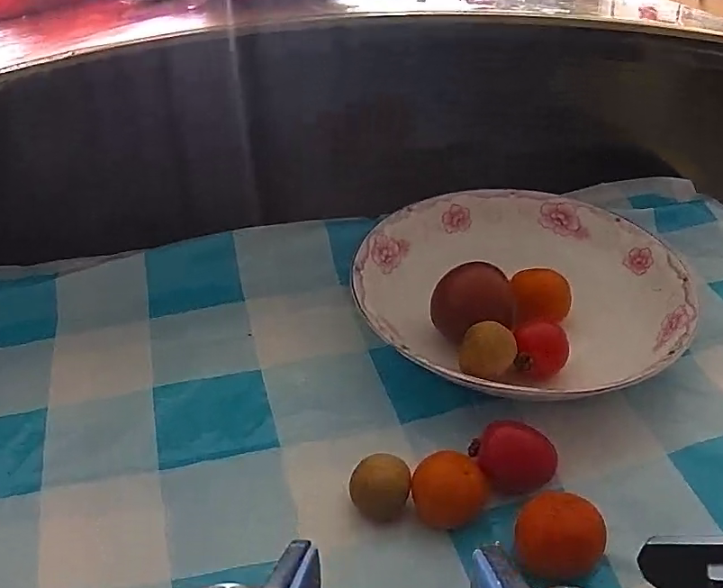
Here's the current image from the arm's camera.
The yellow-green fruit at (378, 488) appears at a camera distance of 250 mm.
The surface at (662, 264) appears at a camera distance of 350 mm.
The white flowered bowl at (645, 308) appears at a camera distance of 342 mm.
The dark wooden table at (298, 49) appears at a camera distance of 358 mm.
